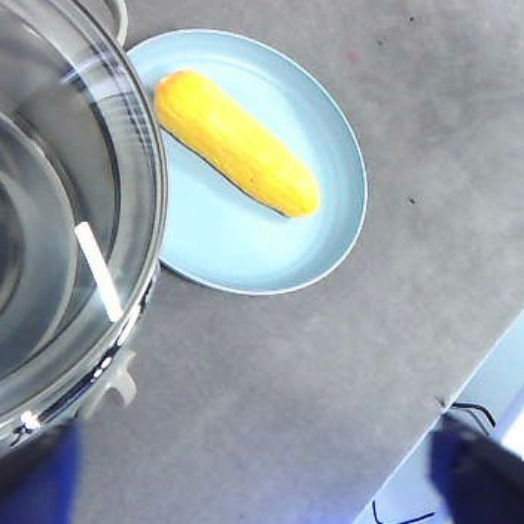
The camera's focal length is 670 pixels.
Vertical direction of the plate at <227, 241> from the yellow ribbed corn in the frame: down
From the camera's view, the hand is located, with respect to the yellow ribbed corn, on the right.
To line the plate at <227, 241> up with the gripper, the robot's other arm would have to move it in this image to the right.
